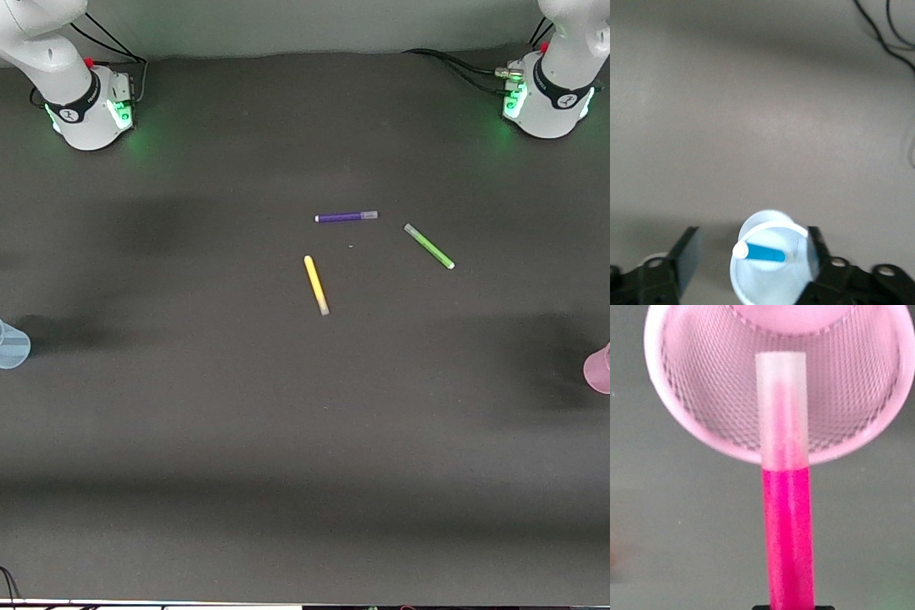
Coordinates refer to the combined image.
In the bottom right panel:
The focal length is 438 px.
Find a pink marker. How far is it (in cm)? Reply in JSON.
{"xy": [791, 537], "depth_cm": 13.5}
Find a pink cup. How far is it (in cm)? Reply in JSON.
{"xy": [718, 412], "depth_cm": 18.0}
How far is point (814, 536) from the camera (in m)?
0.389
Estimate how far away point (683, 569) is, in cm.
42.9
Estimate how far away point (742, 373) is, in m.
0.205
